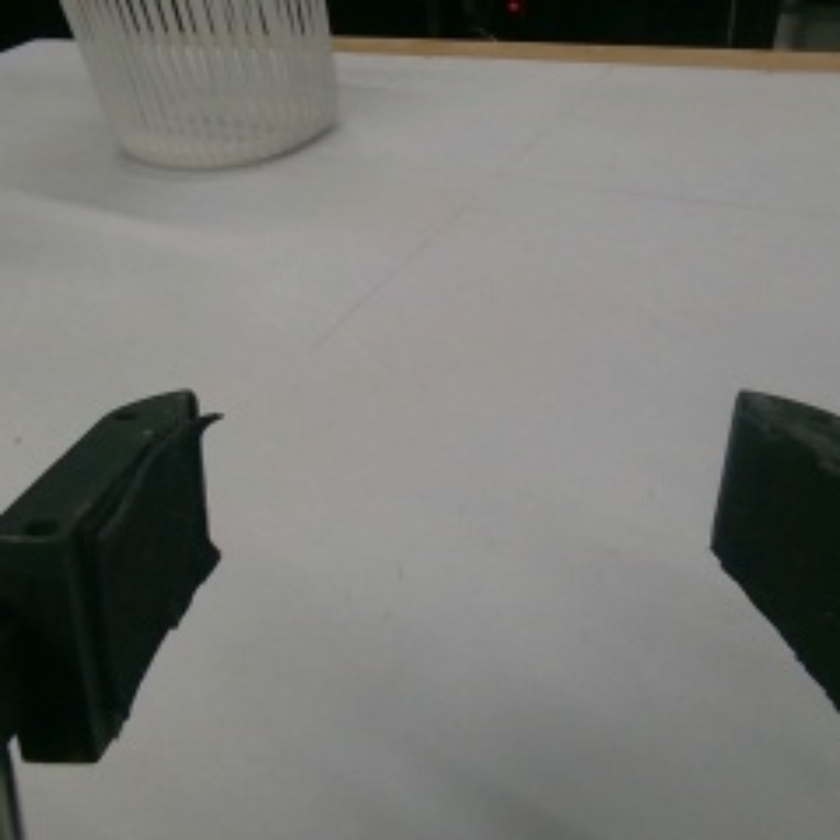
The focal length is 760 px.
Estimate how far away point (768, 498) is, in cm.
9.0
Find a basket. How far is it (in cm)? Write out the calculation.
Position in the image: (201, 68)
Edge pixels: (96, 84), (334, 84)
Apparent size = 334 - 96 = 238 px
Physical size ≈ 11.4 cm
Depth = focal length · physical size / apparent size = 760 · 11.4 / 238 = 36.4 cm
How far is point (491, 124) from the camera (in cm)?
37.3
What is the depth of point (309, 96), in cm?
36.8
